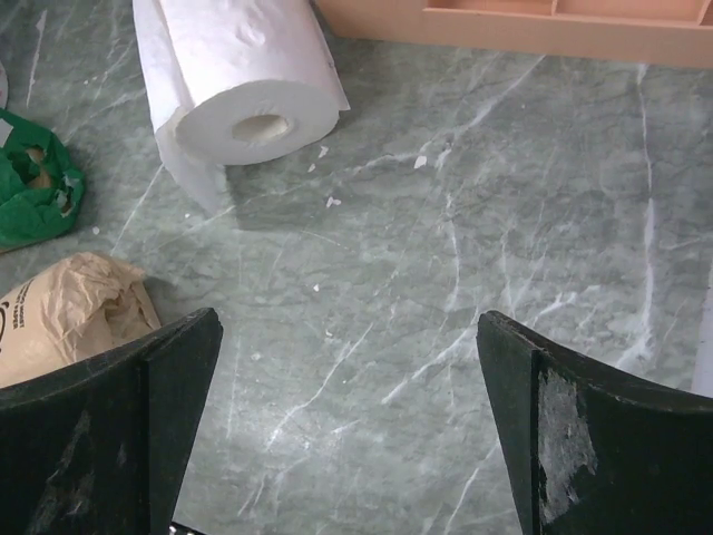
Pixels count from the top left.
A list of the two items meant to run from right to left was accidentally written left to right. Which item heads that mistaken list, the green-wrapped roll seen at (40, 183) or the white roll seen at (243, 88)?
The green-wrapped roll.

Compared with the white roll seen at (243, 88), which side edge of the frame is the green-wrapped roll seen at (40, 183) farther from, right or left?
Right.

